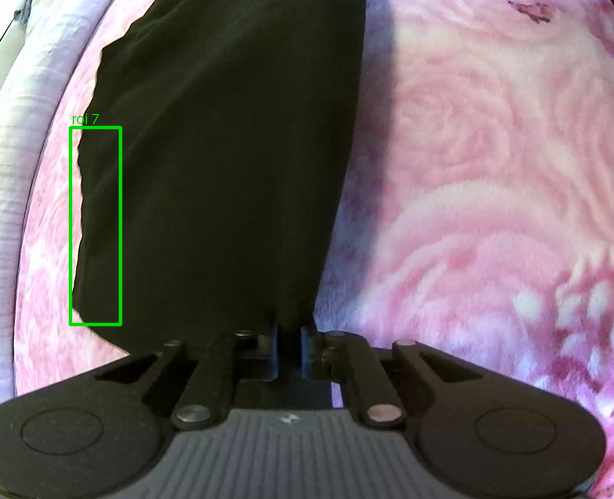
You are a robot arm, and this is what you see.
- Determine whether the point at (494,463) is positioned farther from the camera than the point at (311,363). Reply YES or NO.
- NO
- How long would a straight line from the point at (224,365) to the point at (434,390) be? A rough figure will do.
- 2in
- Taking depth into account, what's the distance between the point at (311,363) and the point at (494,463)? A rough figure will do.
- 3in
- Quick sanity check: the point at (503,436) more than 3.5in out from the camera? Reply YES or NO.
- NO
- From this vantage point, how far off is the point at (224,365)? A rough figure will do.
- 3in
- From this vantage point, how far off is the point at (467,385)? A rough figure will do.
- 3in
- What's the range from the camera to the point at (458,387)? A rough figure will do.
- 3in
